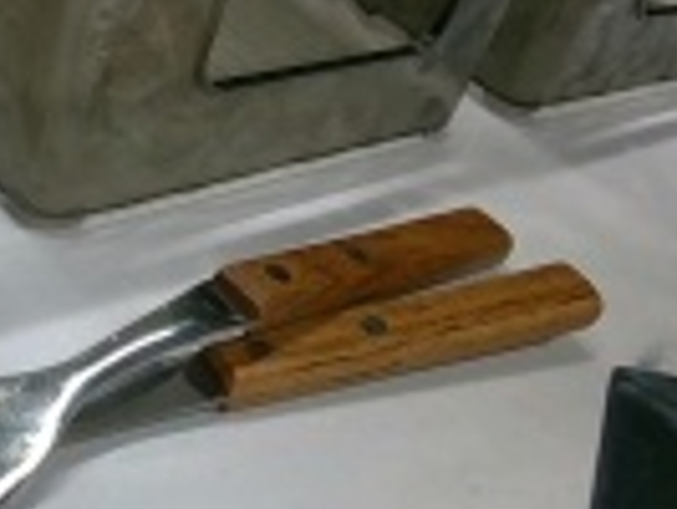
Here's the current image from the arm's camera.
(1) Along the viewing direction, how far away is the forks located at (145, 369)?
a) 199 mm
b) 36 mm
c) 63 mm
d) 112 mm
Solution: a
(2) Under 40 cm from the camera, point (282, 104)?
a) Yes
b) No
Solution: a
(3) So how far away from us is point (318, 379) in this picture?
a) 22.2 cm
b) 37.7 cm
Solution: a
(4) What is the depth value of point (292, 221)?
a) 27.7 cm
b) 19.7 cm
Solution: a
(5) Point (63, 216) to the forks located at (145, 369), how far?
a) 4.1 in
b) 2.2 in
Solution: b
